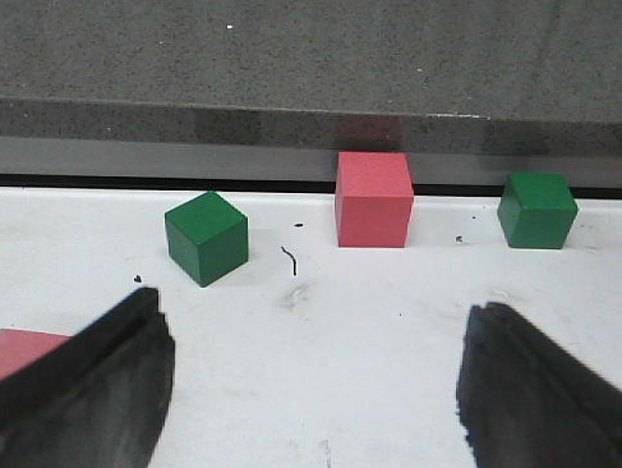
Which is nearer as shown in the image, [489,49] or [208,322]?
[208,322]

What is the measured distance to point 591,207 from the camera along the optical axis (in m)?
0.598

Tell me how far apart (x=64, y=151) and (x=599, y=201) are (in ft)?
1.658

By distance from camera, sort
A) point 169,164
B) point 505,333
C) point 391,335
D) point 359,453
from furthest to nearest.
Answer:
1. point 169,164
2. point 391,335
3. point 359,453
4. point 505,333

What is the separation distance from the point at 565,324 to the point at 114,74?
1.431 feet

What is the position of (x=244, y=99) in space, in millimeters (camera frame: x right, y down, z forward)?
(-58, -117, 541)

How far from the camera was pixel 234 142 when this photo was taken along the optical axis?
1.828 feet

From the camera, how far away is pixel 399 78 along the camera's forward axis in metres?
0.578

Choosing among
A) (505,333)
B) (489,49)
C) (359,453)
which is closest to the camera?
(505,333)

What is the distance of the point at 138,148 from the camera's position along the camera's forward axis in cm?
56.8

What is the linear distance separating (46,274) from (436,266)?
0.319 m

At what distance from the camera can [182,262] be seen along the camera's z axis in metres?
0.514

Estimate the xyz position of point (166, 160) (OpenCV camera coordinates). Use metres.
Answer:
(-0.133, -0.068, 0.578)

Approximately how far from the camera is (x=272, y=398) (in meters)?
0.440

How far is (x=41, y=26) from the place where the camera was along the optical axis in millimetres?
617

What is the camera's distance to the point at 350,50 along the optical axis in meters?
0.612

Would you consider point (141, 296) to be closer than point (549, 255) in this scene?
Yes

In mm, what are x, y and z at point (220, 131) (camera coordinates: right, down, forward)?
(-80, -90, 548)

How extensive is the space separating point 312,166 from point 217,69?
4.92 inches

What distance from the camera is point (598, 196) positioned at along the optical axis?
1.986 ft

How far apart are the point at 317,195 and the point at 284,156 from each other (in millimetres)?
52

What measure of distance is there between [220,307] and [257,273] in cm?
4.5

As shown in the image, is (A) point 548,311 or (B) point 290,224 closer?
(A) point 548,311
